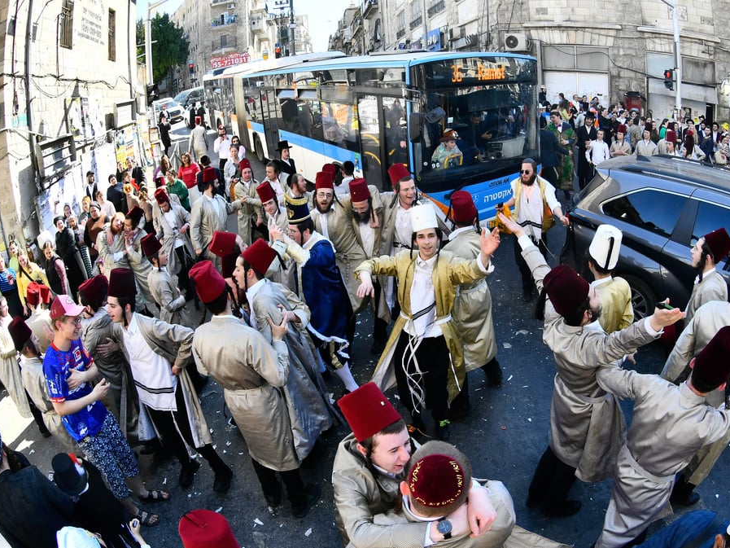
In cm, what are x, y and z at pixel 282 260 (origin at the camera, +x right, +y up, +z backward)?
(-78, 12, -571)

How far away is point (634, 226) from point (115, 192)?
957cm

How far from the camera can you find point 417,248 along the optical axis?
15.2ft

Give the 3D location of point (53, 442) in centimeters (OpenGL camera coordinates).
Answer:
(-305, -166, -605)

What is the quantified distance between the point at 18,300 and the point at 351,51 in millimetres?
63825

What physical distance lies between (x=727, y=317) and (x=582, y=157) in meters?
11.2

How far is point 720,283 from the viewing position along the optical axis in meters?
4.11

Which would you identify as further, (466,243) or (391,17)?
(391,17)

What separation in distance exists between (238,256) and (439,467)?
124 inches

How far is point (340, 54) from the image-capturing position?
55.2 ft

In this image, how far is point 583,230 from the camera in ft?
21.2

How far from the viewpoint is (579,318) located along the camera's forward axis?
3.29 m

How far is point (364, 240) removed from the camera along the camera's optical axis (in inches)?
259

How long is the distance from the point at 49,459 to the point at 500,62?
8.27m

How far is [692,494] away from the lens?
417 centimetres

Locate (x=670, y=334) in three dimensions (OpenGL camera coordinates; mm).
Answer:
(2951, -581, -5437)

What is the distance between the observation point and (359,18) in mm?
59060

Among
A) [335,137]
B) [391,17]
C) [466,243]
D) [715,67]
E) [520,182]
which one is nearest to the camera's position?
[466,243]

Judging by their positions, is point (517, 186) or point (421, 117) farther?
point (421, 117)

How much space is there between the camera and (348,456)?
274 cm

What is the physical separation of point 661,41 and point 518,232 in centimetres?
2761

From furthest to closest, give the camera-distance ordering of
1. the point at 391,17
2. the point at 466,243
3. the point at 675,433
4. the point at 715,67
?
the point at 391,17
the point at 715,67
the point at 466,243
the point at 675,433

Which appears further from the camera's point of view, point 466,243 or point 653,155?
point 653,155
